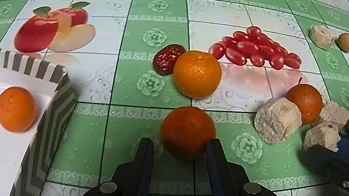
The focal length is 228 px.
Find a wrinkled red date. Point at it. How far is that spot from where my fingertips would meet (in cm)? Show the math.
Where the fingertips would meet: at (179, 151), depth ≈ 13.1 cm
Wrinkled red date: at (168, 58), depth ≈ 16.8 cm
Forward = object depth − fingertip depth = 16.8 − 13.1 = 3.7 cm
Right of the fingertips ≈ -0.8 cm
Down from the fingertips ≈ -5.9 cm
Distance = √(forward² + right² + down²) = √(3.7² + (-0.8)² + (-5.9)²) = 7.0 cm
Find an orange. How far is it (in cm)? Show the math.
Position in the image: (187, 132)
Opposite edges: (169, 153), (203, 111)
Apparent size = √((203 − 169)² + (153 − 111)²) = 54 px
Physical size ≈ 3.2 cm
Distance from the camera = focal length × physical size / apparent size = 228 × 3.2 / 54 = 13.5 cm
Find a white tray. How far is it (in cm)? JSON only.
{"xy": [42, 69], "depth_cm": 12.9}
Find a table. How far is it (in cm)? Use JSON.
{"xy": [160, 6], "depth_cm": 22.6}
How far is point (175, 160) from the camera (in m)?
0.140
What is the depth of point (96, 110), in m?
0.153
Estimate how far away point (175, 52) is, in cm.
17.1
